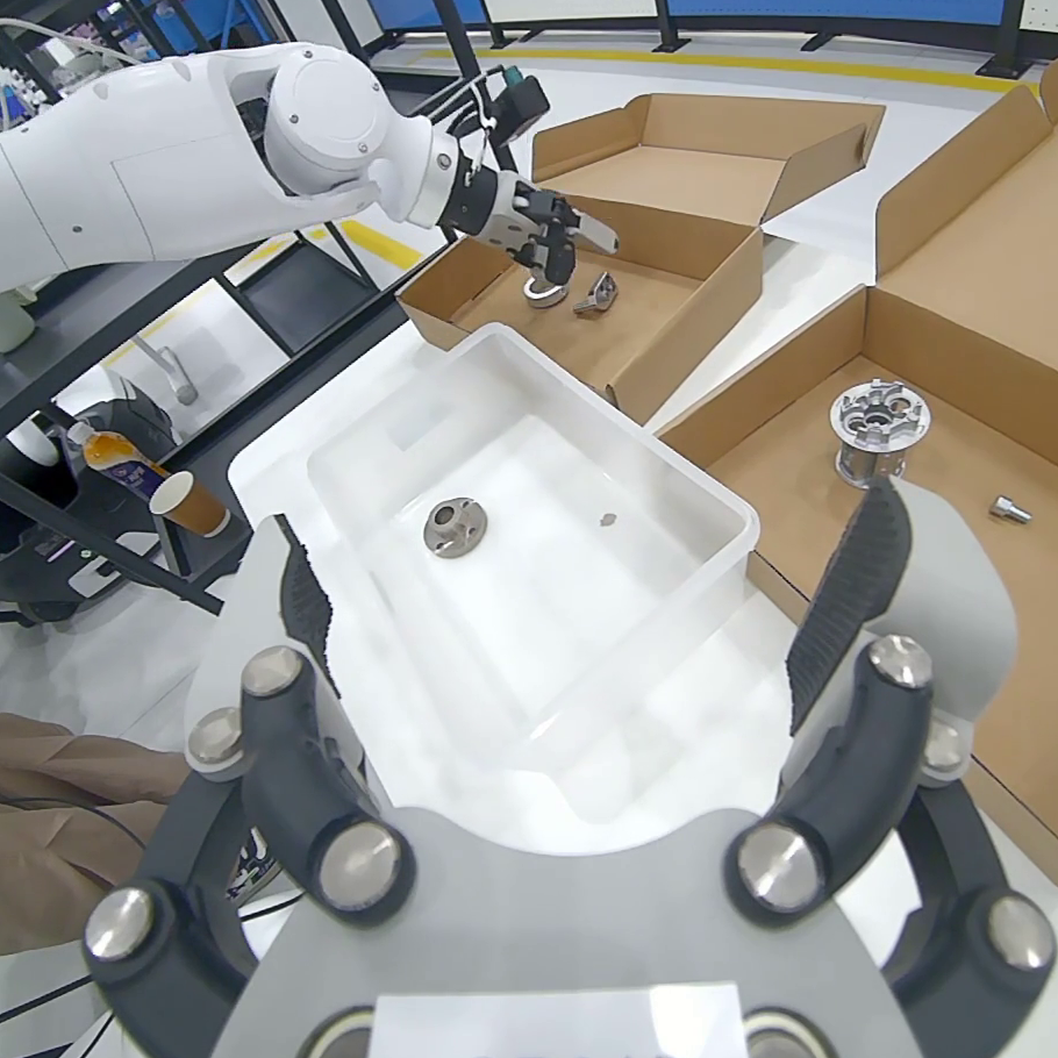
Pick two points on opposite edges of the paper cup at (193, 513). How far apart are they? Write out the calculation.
Actual size ~ 11.4 cm
Edges: (162, 483), (215, 534)
Size in pixels = sqrt((215 - 162)**2 + (534 - 483)**2) = 74 px
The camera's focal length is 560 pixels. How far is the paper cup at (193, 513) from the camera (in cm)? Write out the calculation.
Distance from the camera = focal length * actual size / size in pixels = 560 * 11.4 / 74 = 86.3 cm
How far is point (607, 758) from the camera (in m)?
0.334
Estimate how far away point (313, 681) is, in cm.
7.7
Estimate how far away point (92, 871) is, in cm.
66.6
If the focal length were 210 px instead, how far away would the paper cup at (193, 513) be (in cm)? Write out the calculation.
Distance from the camera = focal length * actual size / size in pixels = 210 * 11.4 / 74 = 32.4 cm
